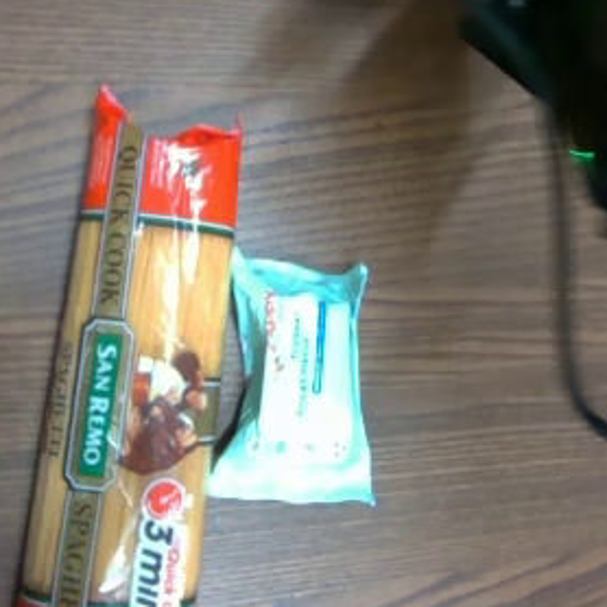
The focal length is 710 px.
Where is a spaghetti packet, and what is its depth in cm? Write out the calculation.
Position in the image: (112, 546)
Edge pixels: (58, 351), (220, 375)
Span in the image = sqrt((220 - 58)**2 + (375 - 351)**2) = 164 px
Real span ~ 8.0 cm
Distance from the camera = focal length * real span / span in the image = 710 * 8.0 / 164 = 34.6 cm
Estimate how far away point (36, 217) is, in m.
0.38
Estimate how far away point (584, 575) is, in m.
0.42
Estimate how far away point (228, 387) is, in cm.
38.6
